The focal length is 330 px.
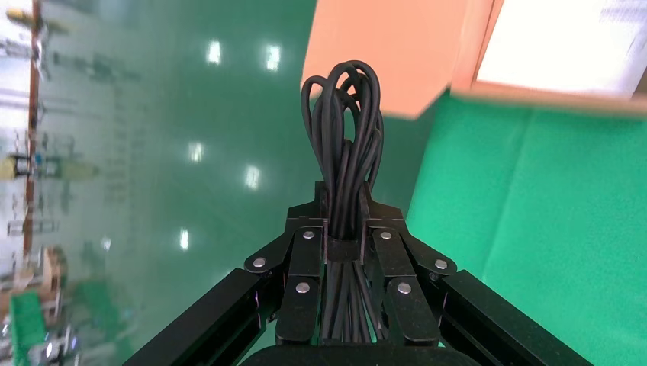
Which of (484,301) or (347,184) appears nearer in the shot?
(484,301)

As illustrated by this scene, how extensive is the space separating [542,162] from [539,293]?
0.472 feet

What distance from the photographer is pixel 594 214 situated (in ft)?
1.077

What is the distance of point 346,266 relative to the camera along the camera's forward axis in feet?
0.488

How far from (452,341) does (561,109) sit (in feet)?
1.126

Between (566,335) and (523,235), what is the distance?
0.110m

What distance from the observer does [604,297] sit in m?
0.326

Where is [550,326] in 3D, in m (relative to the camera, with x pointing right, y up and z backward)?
(0.244, -0.151, -0.355)

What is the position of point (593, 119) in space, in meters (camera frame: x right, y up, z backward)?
(0.267, 0.067, -0.327)

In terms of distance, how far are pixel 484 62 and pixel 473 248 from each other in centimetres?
22.0

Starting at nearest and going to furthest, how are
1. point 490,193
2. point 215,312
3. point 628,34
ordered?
point 215,312 < point 628,34 < point 490,193

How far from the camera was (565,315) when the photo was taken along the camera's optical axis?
13.63 inches

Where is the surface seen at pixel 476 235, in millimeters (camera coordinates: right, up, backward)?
(185, -59, -402)

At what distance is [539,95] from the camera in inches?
13.61

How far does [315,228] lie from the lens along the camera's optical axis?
0.129 metres

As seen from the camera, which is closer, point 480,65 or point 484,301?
point 484,301

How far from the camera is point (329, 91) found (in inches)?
5.81

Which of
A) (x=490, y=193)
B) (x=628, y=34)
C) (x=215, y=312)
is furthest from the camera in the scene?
(x=490, y=193)

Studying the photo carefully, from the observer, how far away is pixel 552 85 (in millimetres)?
342

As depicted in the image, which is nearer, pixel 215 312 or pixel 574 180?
pixel 215 312

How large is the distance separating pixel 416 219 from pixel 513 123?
167 mm

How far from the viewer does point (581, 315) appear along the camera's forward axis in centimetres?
33.8
